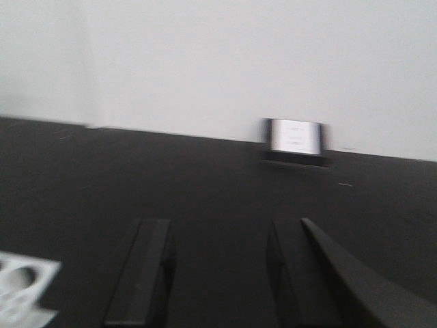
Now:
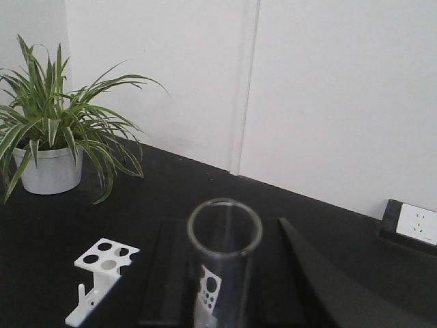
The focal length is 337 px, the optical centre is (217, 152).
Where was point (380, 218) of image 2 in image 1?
[256, 140]
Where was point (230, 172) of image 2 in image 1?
[87, 126]
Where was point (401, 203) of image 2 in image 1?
[273, 120]
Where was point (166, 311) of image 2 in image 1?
on the gripper
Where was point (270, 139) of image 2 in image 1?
[125, 76]
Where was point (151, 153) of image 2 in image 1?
out of view
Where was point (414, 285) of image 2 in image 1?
[298, 198]
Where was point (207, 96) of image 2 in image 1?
[31, 31]
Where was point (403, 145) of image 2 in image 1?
[268, 56]
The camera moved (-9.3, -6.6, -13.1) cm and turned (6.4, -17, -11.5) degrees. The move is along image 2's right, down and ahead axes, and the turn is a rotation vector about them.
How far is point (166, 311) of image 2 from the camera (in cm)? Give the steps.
In image 1: it moves with the camera, so can't triangulate
Depth ≈ 7.4 cm
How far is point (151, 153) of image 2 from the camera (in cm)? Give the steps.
In image 1: out of view, so can't triangulate
Depth ≈ 114.1 cm
